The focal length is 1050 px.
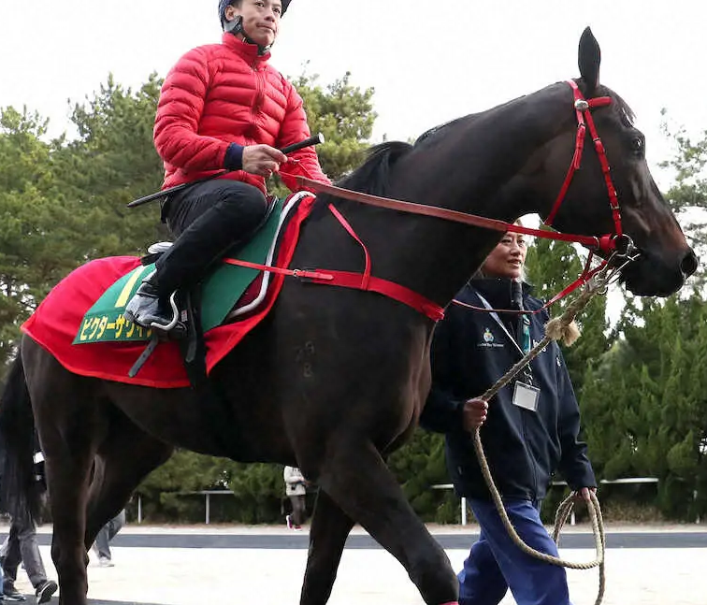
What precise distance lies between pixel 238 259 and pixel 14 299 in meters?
33.2

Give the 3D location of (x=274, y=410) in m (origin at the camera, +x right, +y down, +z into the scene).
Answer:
(-0.28, 0.39, 3.76)

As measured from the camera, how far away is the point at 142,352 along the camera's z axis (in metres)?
4.16

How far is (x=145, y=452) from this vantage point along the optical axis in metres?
5.11

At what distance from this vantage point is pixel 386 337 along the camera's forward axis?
3.52 meters

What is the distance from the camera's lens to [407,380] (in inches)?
138

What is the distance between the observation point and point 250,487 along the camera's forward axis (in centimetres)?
2535

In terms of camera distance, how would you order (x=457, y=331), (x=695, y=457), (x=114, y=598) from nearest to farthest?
(x=457, y=331) < (x=114, y=598) < (x=695, y=457)

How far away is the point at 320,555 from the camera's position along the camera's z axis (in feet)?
13.4

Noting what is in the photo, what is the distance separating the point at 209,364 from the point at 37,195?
119 feet

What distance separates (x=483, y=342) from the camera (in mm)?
4177

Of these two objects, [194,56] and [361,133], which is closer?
[194,56]

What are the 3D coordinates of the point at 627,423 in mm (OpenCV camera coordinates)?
(5630, 2475, 21499)

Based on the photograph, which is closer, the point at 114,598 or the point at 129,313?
the point at 129,313

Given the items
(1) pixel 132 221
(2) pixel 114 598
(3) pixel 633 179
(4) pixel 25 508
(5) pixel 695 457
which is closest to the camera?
(3) pixel 633 179

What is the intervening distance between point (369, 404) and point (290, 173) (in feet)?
3.84

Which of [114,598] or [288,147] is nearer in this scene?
[288,147]

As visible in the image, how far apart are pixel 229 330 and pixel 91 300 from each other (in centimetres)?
121

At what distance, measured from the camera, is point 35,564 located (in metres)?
9.12

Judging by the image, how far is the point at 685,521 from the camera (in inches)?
836

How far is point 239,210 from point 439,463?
764 inches

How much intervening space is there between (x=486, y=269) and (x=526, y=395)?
60 centimetres

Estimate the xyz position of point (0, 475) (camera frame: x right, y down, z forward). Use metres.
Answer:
(-2.01, 0.98, 5.93)
